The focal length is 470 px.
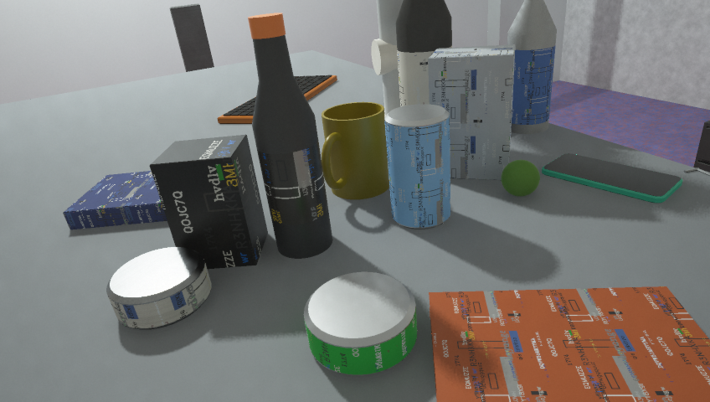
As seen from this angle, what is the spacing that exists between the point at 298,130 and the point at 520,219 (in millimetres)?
258

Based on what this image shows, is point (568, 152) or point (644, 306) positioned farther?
point (568, 152)

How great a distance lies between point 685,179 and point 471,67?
11.11 inches

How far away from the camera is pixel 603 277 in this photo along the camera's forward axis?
40.3 centimetres

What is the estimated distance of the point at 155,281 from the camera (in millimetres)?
405

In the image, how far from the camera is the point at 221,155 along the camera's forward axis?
43.0cm

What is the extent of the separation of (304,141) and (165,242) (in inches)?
8.96

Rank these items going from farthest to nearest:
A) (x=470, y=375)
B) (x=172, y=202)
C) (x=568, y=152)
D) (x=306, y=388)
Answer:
(x=568, y=152) > (x=172, y=202) > (x=306, y=388) > (x=470, y=375)

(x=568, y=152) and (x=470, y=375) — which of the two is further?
(x=568, y=152)

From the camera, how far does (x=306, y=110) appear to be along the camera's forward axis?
0.43 m

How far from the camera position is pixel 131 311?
0.39 m

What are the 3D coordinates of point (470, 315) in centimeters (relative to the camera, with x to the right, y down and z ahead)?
(8.7, 8.7, 35.5)

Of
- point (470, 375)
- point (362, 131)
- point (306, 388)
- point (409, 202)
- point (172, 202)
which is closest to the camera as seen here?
point (470, 375)

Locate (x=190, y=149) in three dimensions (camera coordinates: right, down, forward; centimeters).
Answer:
(-16.0, -5.0, 45.4)

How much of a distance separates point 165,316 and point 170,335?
0.02 m

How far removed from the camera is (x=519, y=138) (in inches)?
28.21

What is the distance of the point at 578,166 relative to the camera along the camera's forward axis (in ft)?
1.93

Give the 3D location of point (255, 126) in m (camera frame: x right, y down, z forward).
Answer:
(-0.091, -0.069, 0.428)

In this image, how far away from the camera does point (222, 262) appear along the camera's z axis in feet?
1.55

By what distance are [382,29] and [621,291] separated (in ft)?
1.67

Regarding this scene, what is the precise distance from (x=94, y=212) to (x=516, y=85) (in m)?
0.61

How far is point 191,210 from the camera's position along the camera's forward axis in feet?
1.47

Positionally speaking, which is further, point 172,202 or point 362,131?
point 362,131
